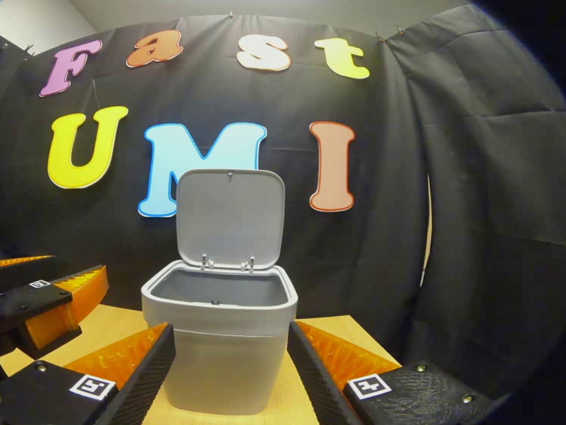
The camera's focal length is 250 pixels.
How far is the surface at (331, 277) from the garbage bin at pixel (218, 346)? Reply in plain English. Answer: I get 531 mm.
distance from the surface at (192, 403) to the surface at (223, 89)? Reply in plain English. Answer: Roughly 850 mm.
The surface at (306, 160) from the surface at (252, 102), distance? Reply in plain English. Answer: Somewhere around 249 mm.
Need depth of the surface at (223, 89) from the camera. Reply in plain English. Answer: I'd estimate 628 mm.
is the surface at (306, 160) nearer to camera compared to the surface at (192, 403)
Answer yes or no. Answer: No.
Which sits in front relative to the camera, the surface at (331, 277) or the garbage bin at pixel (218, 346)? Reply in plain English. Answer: Closer: the garbage bin at pixel (218, 346)
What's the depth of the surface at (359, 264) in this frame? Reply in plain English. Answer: 738 mm, roughly.
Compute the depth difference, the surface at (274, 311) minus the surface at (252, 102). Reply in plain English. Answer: Close to -399 mm.
